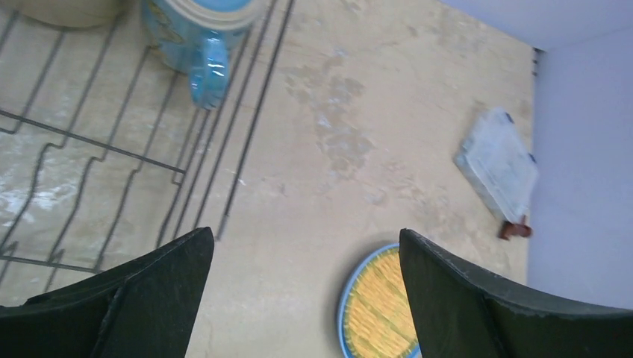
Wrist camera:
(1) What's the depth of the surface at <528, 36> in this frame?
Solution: 69.5 cm
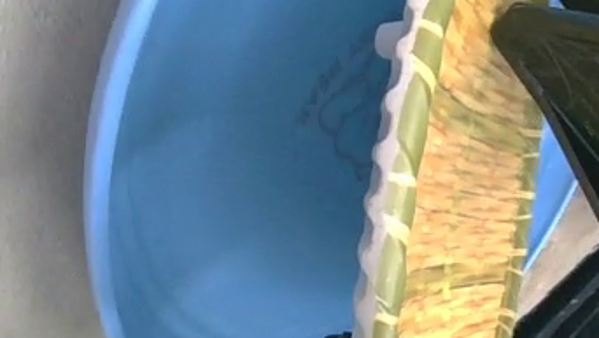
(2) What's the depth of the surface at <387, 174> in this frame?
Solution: 11.2 cm
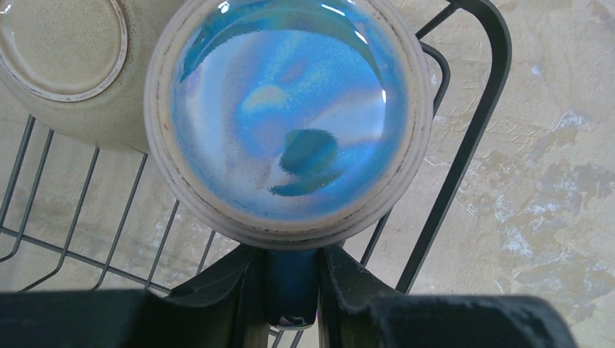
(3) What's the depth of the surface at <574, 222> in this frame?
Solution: 24.2 cm
